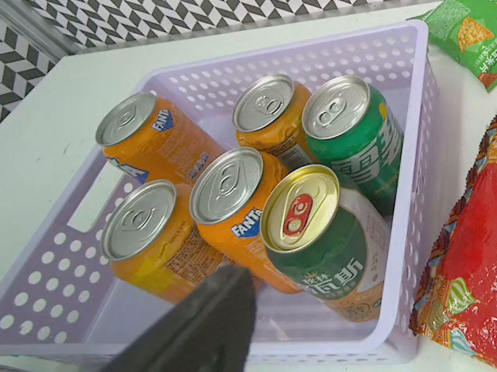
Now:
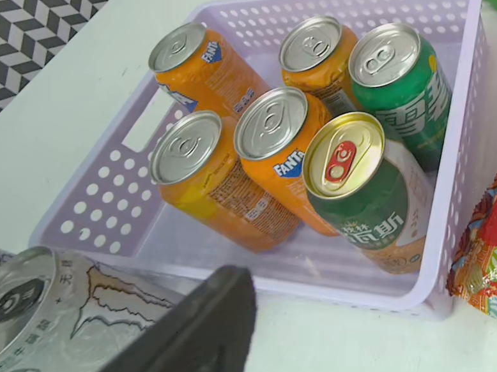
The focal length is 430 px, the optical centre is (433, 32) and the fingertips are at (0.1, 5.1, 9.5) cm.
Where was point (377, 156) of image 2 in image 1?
[333, 204]
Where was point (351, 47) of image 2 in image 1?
[304, 102]
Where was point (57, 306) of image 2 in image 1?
out of view
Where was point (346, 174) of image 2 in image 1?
[303, 226]
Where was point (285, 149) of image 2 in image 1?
[243, 209]
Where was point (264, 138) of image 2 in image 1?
[221, 200]
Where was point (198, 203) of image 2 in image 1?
[154, 275]
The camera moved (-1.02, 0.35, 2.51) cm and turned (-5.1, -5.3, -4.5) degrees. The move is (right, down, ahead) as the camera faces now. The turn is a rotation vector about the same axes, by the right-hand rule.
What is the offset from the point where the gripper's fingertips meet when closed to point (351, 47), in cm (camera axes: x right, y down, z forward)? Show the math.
Same point in image 1: (304, 102)
Lens distortion: small
Without the rotation = (304, 102) rotated by (5.1, 5.3, 4.5) degrees = (344, 54)
Parallax in x = 344 − 351 = -7 px, too small to triangulate
Estimated depth ≈ 33.5 cm
Right of the camera = (x − centre x) × depth / focal length = (351 − 433) × 33.5 / 430 = -6.4 cm
Down from the camera = (y − centre y) × depth / focal length = (47 − 32) × 33.5 / 430 = 1.2 cm
Offset = (right, down, depth) − fingertips = (-6.4, 1.2, 33.5) − (0.1, 5.1, 9.5) = (-6.5, -3.9, 24.0) cm
Between the fingers? no
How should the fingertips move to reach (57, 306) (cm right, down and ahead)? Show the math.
Same point in image 1: out of view, so can't triangulate
Estimated depth ≈ 22.1 cm
Right of the camera ≈ -19.6 cm
Down from the camera ≈ 13.2 cm
Offset = (right, down, depth) − fingertips = (-19.6, 13.2, 22.1) − (0.1, 5.1, 9.5) = (-19.7, 8.1, 12.6) cm
Between the fingers? no
